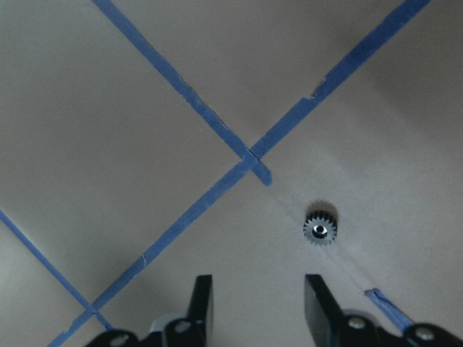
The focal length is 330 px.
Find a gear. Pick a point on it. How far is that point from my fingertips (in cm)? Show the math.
Where the fingertips would meet: at (258, 296), depth ≈ 16.0 cm
Gear: at (320, 227), depth ≈ 22.9 cm
Ahead = object depth - fingertip depth = 22.9 - 16.0 = 6.9 cm
Right of the fingertips ≈ 4.7 cm
Down from the fingertips ≈ -2.2 cm
Total distance = sqrt(ahead^2 + right^2 + down^2) = sqrt(6.9^2 + 4.7^2 + (-2.2)^2) = 8.6 cm
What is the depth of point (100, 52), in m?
0.243
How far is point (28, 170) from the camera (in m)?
0.305
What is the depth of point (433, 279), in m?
0.216
